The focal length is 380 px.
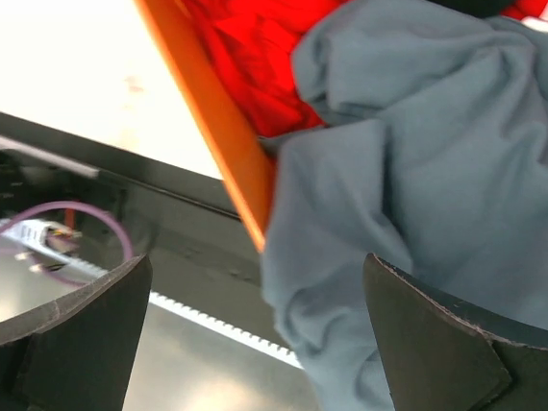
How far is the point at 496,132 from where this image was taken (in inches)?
8.50

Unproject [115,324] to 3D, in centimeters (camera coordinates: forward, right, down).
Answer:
(11.2, -4.8, 3.6)

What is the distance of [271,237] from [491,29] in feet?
0.643

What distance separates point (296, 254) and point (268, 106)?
0.451ft

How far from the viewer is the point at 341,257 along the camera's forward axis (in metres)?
0.232

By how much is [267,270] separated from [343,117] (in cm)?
13.2

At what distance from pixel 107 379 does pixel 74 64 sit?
1.550 ft

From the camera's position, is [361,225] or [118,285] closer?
[118,285]

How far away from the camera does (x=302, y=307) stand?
0.217 m

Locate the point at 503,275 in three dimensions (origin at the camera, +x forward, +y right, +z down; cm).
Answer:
(22.4, 13.6, 4.1)

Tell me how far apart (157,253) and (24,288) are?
0.223 m

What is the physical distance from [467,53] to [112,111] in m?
0.383

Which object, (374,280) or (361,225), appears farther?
(361,225)

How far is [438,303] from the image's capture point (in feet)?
0.316

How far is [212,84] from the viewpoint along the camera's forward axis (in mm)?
286

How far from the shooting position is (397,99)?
0.844 feet

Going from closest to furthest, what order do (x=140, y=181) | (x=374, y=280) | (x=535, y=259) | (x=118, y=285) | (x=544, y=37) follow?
(x=118, y=285) < (x=374, y=280) < (x=535, y=259) < (x=544, y=37) < (x=140, y=181)

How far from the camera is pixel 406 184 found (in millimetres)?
242

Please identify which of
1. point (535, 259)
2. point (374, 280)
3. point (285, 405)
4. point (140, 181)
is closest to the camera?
point (374, 280)

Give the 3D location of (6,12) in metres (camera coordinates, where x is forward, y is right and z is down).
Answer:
(0.493, -0.359, -0.260)

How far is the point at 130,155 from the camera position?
44.8 centimetres

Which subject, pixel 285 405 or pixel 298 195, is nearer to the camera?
pixel 298 195

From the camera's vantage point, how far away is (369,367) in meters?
0.220
